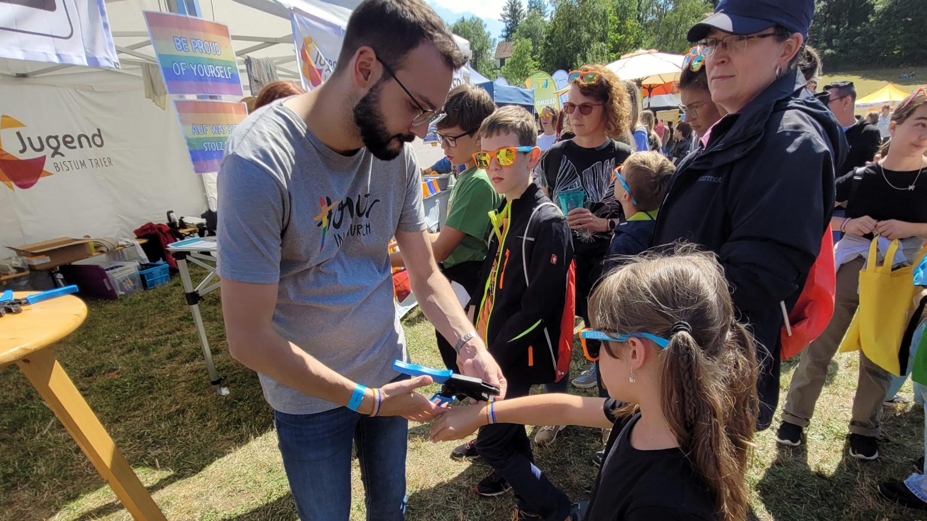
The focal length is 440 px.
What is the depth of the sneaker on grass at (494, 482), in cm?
251.6
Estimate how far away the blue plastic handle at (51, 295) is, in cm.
199.4
